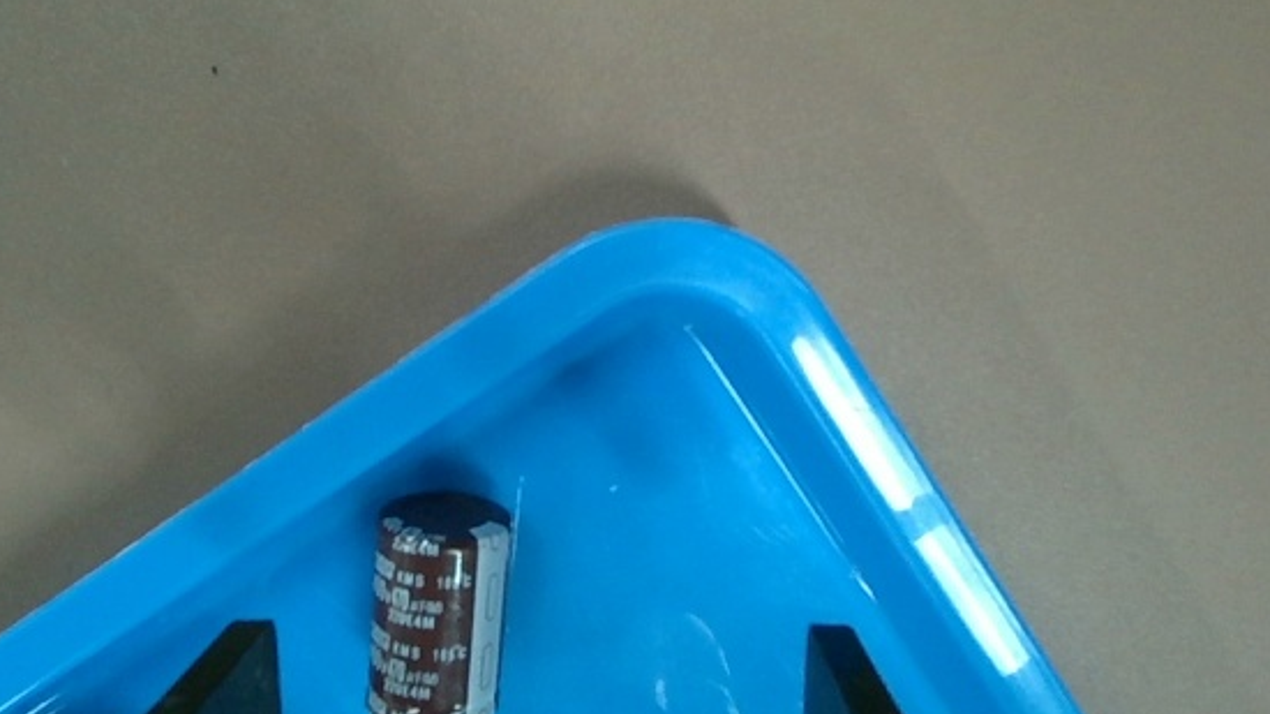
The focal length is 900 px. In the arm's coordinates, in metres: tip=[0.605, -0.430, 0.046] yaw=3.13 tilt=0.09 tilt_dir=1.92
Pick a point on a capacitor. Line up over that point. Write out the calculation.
Capacitor: at (439, 541)
Where the gripper would land: (548, 560)
Offset right in the picture: about -0.021 m
Offset up in the picture: about 0.017 m
Picture right, in the arm's axes = (cos(yaw), sin(yaw)) = (cos(3.13), sin(3.13)) = (-1.000, 0.012)
Picture up, in the arm's axes = (-sin(yaw), cos(yaw)) = (-0.012, -1.000)
Move = offset right * picture right + offset up * picture up = -0.021 * (-1.000, 0.012) + 0.017 * (-0.012, -1.000) = (0.021, -0.017) m
New position = tip + move = (0.605, -0.430) + (0.021, -0.017) = (0.626, -0.447) m
Distance to move = sqrt(0.021^2 + (-0.017)^2) = 0.027 m
Lined up to begin with (within 0.02 m)? 0.027 >= 0.02, so no
